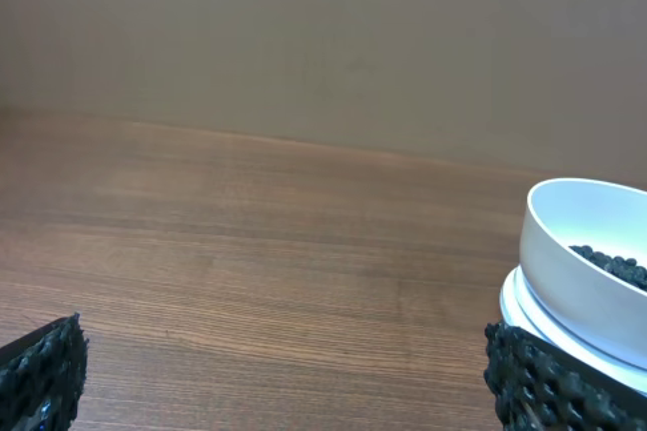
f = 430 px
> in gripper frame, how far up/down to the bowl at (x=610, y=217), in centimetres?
down by 10.5
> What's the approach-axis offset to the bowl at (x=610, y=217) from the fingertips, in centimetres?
24.4
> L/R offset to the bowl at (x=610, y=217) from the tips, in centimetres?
right by 26.3
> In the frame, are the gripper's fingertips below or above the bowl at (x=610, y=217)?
below
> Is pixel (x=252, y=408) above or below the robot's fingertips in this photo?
below
